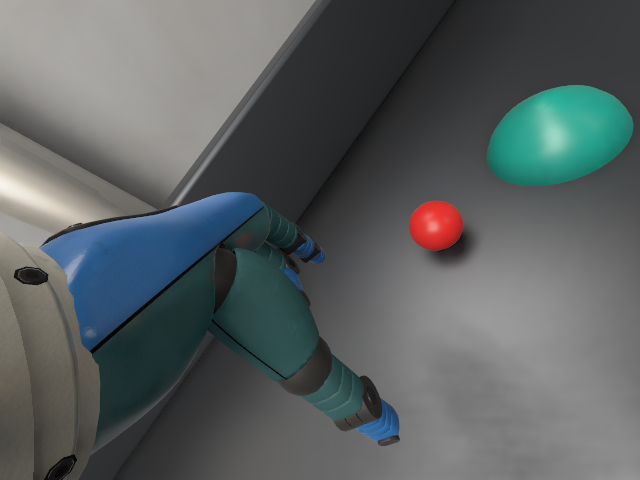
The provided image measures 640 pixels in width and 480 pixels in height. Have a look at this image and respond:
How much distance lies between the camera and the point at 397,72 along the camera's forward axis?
21.03 inches

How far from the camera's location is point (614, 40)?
30.5 centimetres

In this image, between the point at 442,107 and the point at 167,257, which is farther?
the point at 442,107

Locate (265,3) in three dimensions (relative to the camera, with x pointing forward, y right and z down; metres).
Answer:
(0.874, -0.175, -0.760)

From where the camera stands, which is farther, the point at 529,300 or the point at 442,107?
the point at 442,107

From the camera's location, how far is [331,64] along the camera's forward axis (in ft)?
1.501

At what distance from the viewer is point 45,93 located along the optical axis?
26.95 inches

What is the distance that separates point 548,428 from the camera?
195mm

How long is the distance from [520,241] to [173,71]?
3.179 feet

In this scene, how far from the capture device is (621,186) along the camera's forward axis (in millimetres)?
237

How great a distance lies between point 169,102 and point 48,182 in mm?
390

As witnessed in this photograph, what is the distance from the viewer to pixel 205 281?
71mm

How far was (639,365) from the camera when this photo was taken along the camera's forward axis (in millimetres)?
183

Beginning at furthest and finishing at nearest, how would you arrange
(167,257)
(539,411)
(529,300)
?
1. (529,300)
2. (539,411)
3. (167,257)

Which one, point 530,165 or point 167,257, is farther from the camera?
point 530,165

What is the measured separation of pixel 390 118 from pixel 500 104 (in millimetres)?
186

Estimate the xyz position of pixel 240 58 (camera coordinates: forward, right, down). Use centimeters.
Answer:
(88.7, -25.9, -59.2)

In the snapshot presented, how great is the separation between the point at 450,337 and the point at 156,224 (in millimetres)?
275

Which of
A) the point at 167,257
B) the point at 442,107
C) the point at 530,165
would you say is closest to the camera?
the point at 167,257

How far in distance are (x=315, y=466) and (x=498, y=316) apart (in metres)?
0.240

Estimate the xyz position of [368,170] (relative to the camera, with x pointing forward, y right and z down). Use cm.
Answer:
(47.1, 8.4, -12.0)

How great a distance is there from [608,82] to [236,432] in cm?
60.8

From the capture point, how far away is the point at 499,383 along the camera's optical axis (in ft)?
0.736
